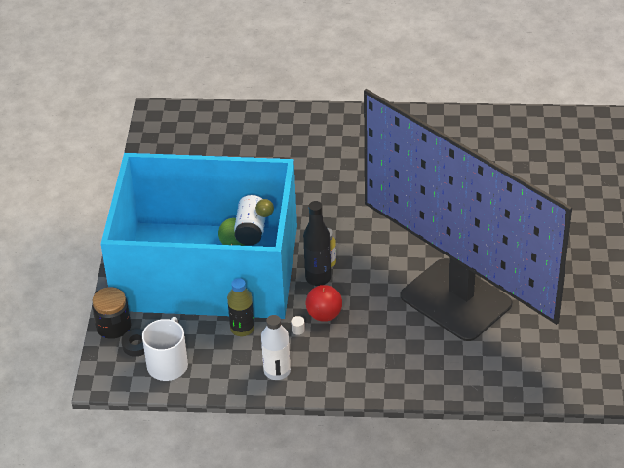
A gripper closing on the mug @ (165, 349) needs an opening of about 0.09 m.
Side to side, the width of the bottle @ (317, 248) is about 0.06 m.
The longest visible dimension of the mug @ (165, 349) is 0.14 m.
